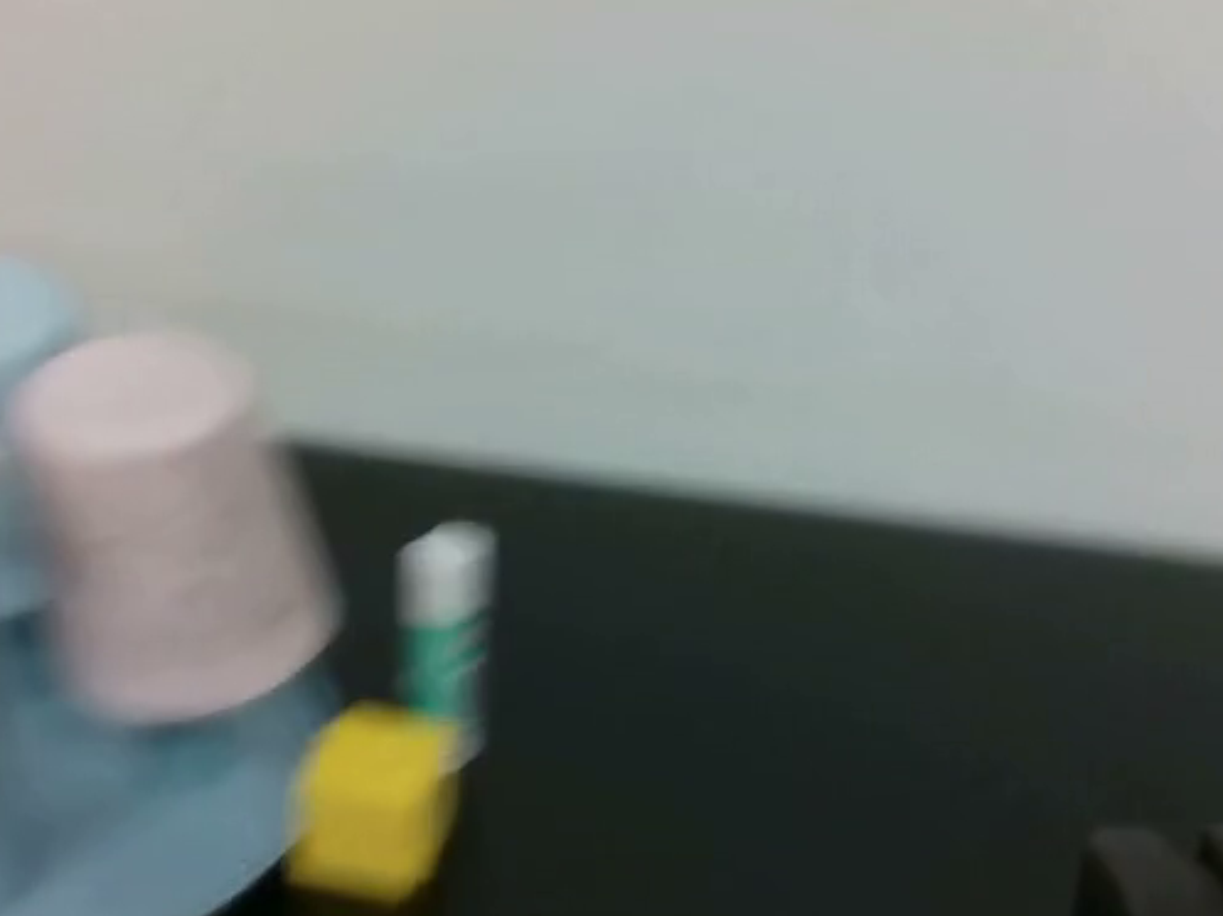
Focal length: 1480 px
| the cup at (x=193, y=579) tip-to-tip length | 0.091 m |
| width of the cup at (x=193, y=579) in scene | 0.057 m |
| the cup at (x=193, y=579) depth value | 0.334 m |
